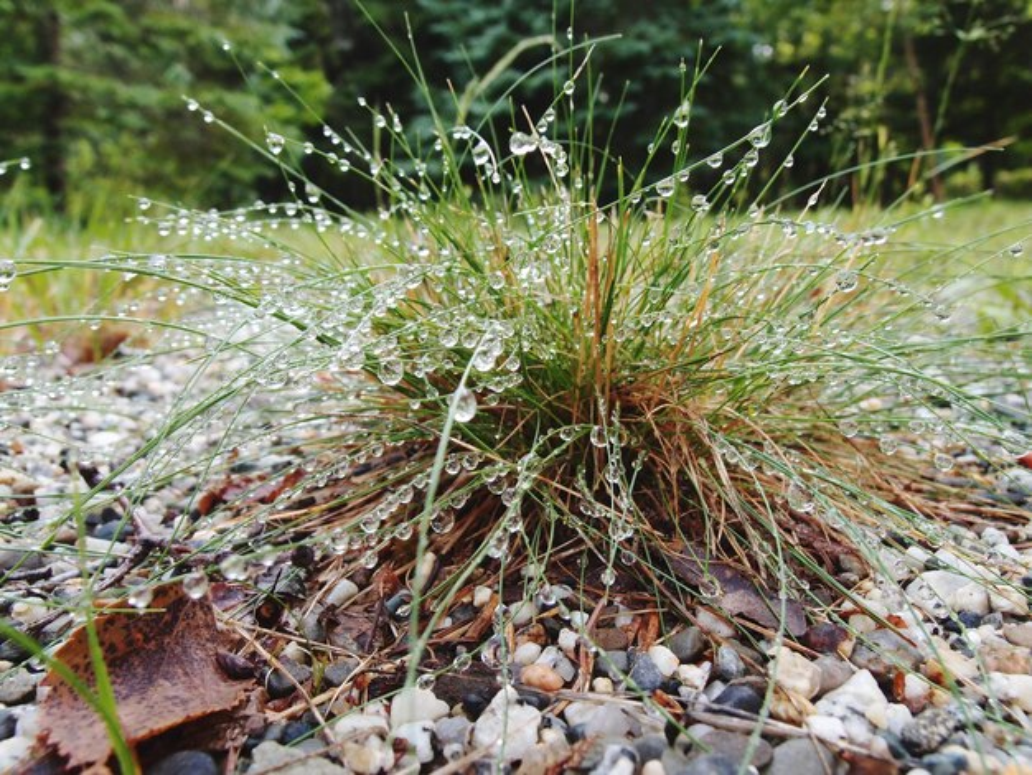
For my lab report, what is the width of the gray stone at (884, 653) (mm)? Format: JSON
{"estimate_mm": 13}

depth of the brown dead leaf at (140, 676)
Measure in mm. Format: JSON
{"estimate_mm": 260}

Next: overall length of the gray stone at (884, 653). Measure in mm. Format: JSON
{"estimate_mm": 19}

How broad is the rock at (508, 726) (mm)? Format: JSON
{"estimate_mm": 19}

